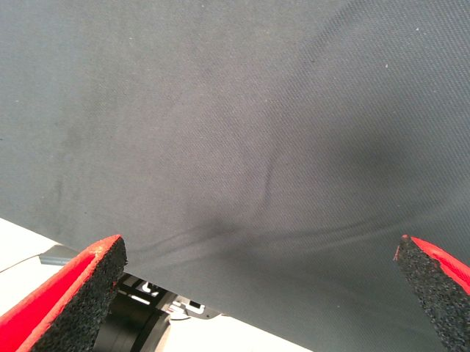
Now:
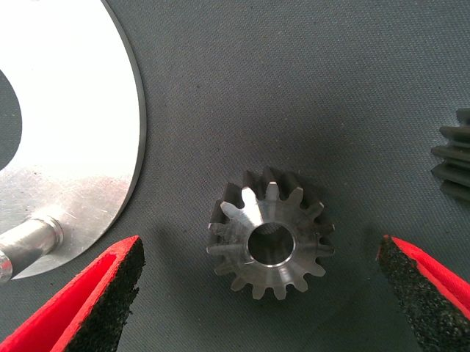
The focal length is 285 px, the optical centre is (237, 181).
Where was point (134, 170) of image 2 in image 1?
out of view
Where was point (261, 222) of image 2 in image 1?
moved
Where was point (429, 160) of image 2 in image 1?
out of view
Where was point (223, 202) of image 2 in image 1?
moved
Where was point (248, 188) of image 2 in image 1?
moved
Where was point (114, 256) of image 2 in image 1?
on the gripper
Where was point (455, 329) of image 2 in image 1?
on the gripper
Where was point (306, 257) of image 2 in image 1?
moved
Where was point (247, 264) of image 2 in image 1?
moved
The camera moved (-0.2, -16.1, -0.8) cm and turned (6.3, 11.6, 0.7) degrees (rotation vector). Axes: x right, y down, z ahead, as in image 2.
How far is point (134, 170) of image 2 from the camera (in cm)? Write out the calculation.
Match in image 1: out of view, so can't triangulate
Estimated depth ≈ 10.6 cm
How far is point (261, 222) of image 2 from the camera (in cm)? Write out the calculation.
Match in image 1: it moved, so can't triangulate
Estimated depth ≈ 8.8 cm
